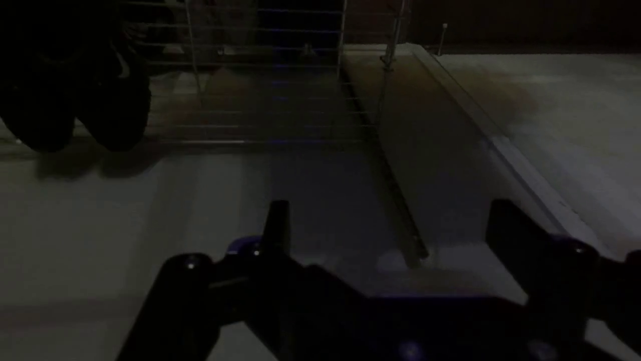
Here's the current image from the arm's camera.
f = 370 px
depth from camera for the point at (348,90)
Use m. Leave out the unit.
0.948

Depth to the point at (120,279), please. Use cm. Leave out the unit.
48.9

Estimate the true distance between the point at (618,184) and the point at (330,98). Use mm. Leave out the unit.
627

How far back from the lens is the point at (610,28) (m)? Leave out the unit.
1.319

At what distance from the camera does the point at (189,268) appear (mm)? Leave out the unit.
105

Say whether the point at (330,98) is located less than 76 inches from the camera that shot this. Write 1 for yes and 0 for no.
1

